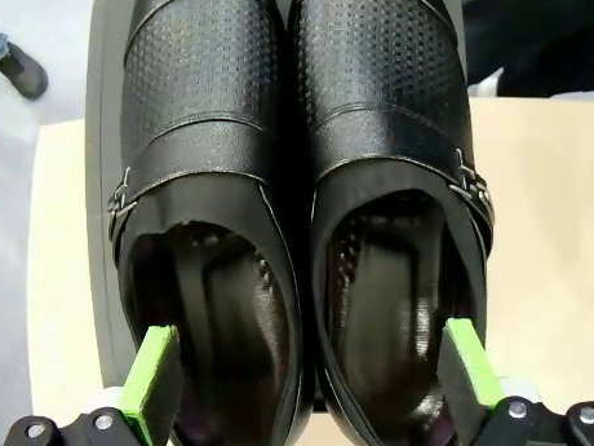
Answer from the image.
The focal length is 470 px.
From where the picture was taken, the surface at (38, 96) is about 132 cm away.
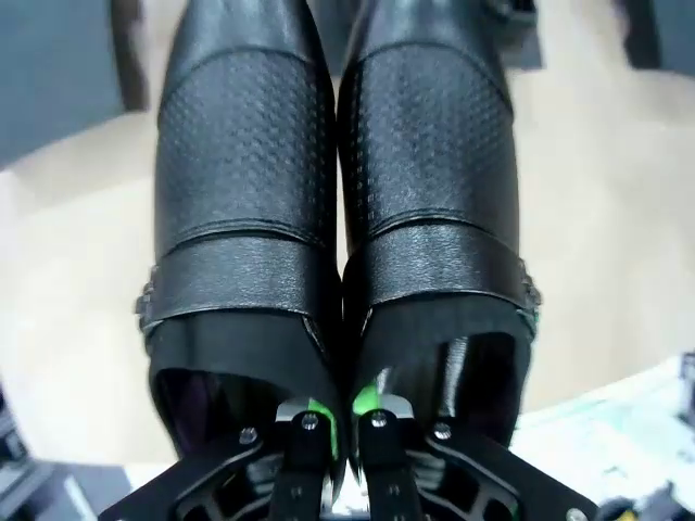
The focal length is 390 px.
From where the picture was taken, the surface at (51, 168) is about 35 cm away.
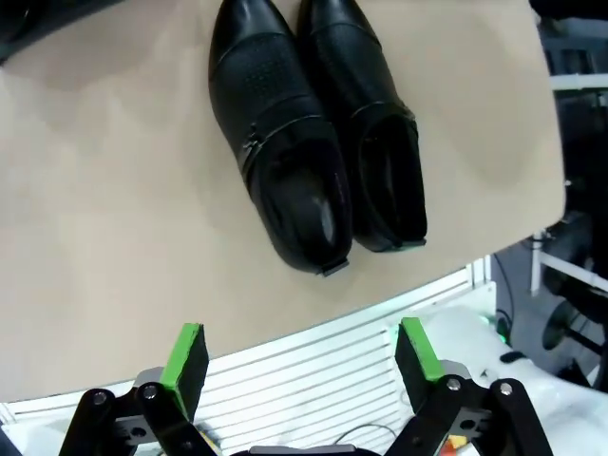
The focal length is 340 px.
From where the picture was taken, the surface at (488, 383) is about 41 cm away.
